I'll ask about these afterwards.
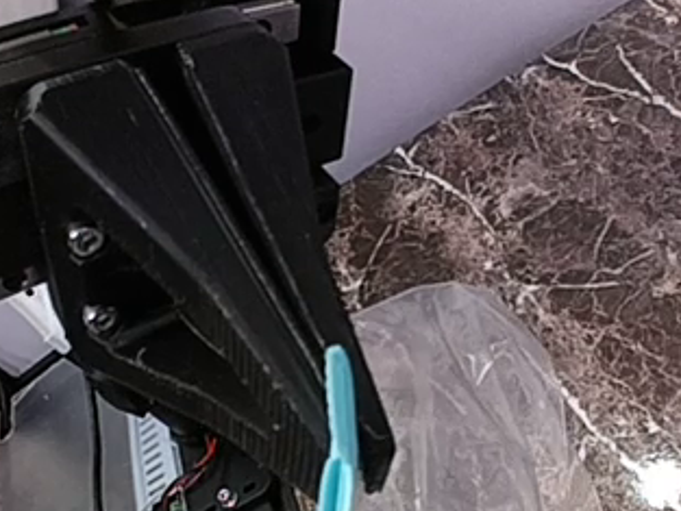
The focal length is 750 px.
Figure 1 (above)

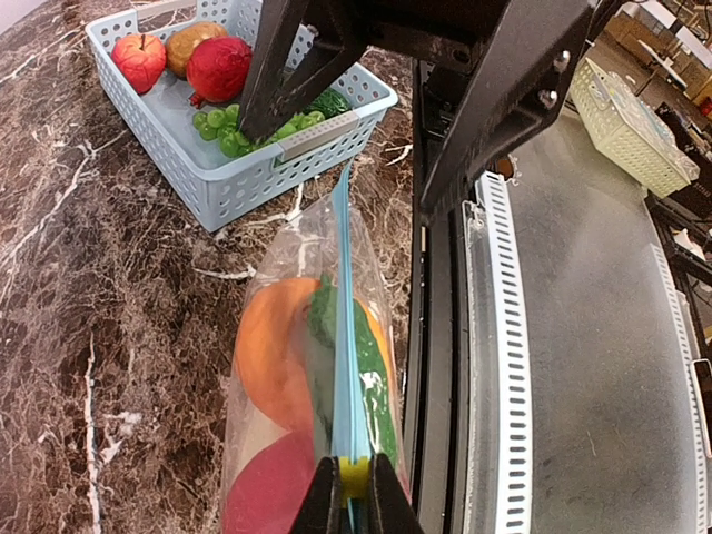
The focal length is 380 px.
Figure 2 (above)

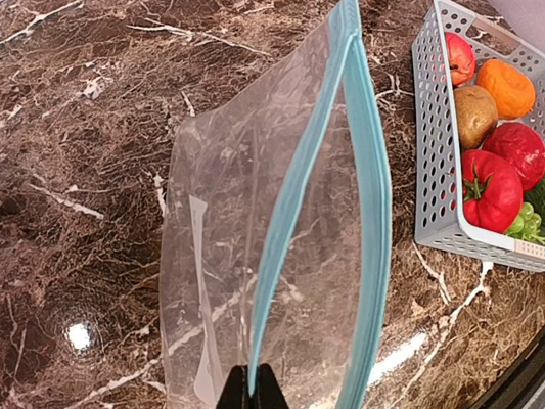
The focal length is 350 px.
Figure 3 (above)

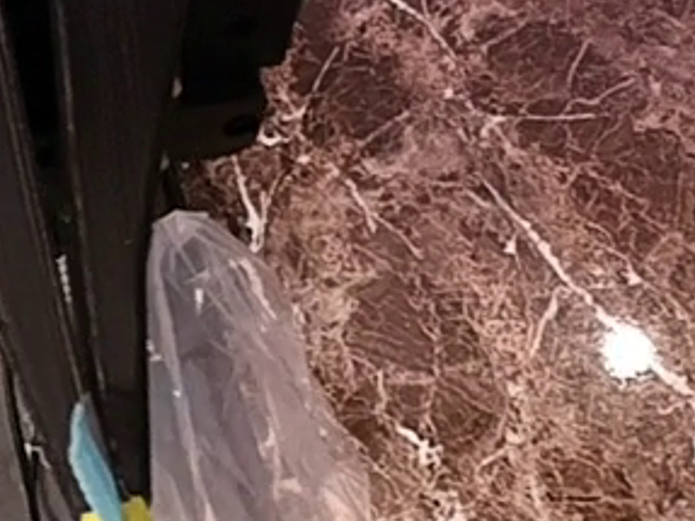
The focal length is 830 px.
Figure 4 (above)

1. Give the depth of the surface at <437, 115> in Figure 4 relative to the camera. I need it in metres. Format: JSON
{"answer_m": 0.518}
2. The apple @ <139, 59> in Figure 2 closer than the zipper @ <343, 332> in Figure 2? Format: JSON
{"answer": false}
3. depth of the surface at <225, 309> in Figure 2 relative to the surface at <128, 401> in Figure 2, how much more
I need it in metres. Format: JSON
{"answer_m": 0.053}
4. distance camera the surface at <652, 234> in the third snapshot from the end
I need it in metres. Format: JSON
{"answer_m": 0.524}
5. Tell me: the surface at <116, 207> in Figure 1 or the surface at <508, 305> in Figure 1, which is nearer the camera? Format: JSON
{"answer": "surface at <116, 207> in Figure 1"}
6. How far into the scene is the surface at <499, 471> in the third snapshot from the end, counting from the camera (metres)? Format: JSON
{"answer_m": 0.265}
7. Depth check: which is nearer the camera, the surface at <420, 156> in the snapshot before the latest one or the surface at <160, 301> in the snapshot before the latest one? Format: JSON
{"answer": "surface at <160, 301> in the snapshot before the latest one"}
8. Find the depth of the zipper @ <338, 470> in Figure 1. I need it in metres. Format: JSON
{"answer_m": 0.095}
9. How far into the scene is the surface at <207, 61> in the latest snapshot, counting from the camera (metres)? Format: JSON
{"answer_m": 0.153}
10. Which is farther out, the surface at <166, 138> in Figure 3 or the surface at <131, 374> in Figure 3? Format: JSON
{"answer": "surface at <166, 138> in Figure 3"}
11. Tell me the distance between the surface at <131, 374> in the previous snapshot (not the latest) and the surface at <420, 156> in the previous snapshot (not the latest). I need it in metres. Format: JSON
{"answer_m": 0.328}
